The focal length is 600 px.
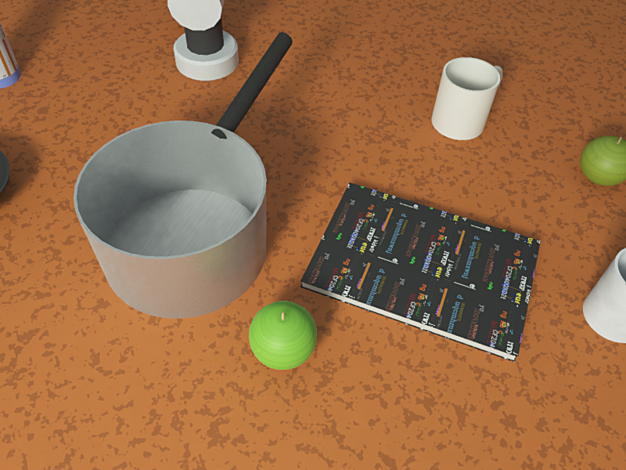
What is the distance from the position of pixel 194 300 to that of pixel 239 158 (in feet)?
0.580

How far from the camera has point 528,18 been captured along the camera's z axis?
1069mm

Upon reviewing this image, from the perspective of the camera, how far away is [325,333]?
656mm

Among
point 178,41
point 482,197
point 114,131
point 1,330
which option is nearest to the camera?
point 1,330

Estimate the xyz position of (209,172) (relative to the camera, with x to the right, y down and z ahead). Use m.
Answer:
(-0.130, -0.078, 0.750)

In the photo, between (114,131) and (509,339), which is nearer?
(509,339)

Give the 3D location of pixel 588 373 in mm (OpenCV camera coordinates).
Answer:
(294, 147, 636)

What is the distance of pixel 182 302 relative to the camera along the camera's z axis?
0.635m

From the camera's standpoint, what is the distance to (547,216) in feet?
2.539

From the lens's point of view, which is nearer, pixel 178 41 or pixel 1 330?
pixel 1 330

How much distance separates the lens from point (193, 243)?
72.2 cm

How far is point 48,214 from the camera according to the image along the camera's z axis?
748mm

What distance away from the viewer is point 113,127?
0.852 meters

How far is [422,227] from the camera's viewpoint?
738 mm

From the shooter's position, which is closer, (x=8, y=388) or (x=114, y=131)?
(x=8, y=388)

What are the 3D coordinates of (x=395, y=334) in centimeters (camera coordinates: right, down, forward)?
(9.1, 10.9, 65.8)

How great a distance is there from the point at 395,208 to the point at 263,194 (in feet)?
0.671

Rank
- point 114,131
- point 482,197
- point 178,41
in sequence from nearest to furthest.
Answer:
point 482,197
point 114,131
point 178,41

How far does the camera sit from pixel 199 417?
1.942 feet

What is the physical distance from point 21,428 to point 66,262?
0.199 metres

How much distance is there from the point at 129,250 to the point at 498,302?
1.423 feet

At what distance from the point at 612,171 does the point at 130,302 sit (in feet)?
2.031

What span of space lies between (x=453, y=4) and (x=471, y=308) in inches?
26.04
